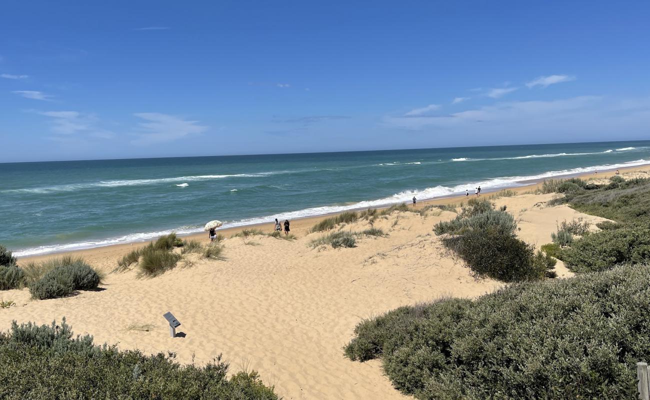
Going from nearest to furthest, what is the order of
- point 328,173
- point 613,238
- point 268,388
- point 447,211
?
point 268,388 → point 613,238 → point 447,211 → point 328,173

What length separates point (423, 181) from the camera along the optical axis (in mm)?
45094

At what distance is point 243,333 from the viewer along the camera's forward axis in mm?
7004

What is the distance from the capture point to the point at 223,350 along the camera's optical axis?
6.18m

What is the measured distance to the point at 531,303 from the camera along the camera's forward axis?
417 cm

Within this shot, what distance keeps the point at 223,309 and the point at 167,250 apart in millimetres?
6516

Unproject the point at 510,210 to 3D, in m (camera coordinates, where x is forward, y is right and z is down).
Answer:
(19.14, 9.49, 0.55)

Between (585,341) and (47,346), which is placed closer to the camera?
(585,341)

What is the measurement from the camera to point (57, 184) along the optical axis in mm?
52156

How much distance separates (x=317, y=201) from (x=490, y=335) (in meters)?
29.2

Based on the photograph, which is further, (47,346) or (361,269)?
(361,269)

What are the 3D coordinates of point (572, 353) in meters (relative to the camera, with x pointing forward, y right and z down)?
(3.18, 2.11, 1.31)

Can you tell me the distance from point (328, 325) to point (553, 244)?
689 centimetres

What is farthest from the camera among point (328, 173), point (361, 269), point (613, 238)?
point (328, 173)

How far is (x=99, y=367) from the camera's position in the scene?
11.2 feet

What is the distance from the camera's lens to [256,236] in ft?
55.2

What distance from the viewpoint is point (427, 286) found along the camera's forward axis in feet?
28.6

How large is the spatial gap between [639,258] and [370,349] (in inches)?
233

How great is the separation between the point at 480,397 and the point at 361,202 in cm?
2849

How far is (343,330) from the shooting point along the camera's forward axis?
7.01 m

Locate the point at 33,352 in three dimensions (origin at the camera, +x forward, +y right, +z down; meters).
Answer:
(3.79, -2.96, 1.54)

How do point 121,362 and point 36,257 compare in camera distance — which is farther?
point 36,257

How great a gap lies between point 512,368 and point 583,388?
546 millimetres
